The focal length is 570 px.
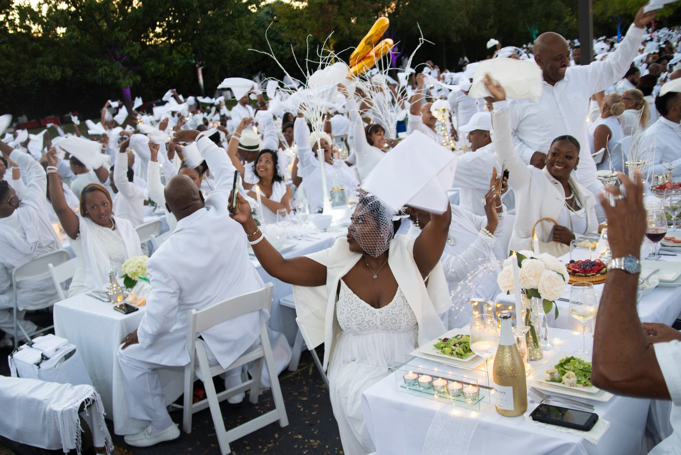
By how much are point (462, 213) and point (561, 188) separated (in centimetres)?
68

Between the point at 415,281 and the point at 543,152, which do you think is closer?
the point at 415,281

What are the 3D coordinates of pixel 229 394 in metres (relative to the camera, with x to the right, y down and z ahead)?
(-0.77, 1.15, 3.89)

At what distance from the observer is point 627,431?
2095 mm

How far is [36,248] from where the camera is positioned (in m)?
5.61

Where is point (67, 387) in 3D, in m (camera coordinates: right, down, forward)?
(-1.62, 0.94, 3.29)

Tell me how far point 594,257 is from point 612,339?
77.7 inches

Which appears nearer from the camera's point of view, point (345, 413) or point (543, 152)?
point (345, 413)

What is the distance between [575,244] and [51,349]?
3.46 metres

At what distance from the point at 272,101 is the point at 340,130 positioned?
1761mm

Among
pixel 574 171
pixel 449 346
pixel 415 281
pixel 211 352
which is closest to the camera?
pixel 449 346

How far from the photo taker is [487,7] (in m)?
29.5

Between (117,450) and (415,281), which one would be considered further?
(117,450)

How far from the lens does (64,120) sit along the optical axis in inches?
937

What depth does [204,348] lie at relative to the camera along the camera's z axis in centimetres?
361

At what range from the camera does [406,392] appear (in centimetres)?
218

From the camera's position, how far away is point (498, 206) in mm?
3632

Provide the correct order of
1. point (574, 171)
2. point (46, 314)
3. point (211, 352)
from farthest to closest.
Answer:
1. point (46, 314)
2. point (574, 171)
3. point (211, 352)

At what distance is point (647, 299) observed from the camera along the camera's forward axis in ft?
9.11

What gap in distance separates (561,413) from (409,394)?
542 mm

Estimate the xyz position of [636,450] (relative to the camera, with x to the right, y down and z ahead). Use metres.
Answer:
(1.15, 0.86, 2.23)

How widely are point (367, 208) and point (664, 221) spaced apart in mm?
1790

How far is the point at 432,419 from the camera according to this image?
2034mm
